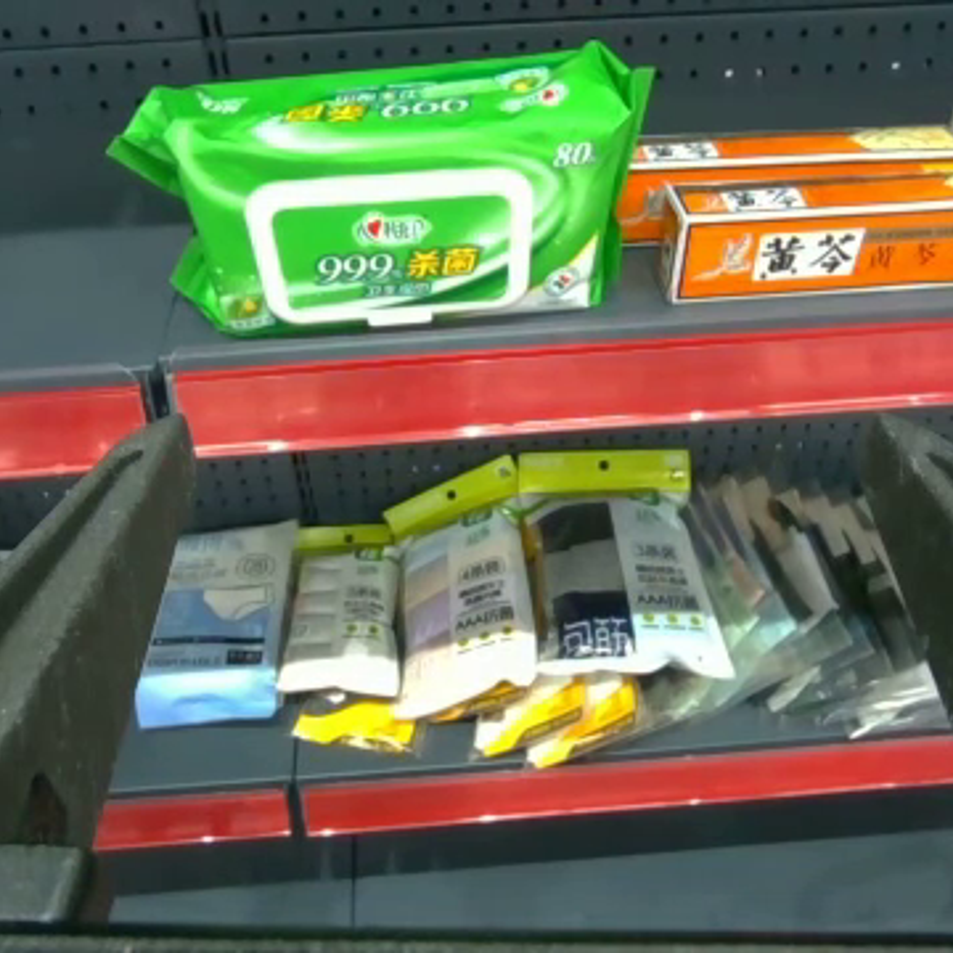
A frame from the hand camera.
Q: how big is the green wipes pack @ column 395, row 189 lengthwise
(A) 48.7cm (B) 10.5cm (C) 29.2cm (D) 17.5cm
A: D
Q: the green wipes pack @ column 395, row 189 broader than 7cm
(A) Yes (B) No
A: A
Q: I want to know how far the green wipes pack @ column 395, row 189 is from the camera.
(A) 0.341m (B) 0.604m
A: A
